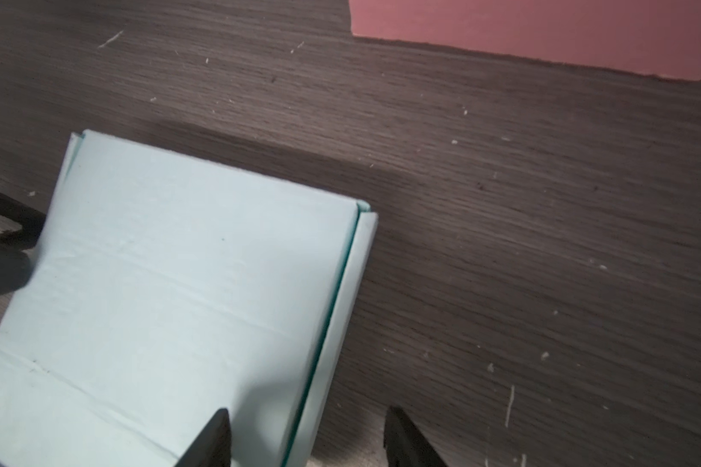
[INFO] the closed pink box located at (x=539, y=34) vertical displacement from TCP boresight, wrist camera: Up: 11.2 cm
[INFO] the closed pink box located at (x=539, y=34) distance from lens: 11.7 cm
[INFO] the closed pink box located at (x=539, y=34) lateral side vs the fingertips: Right
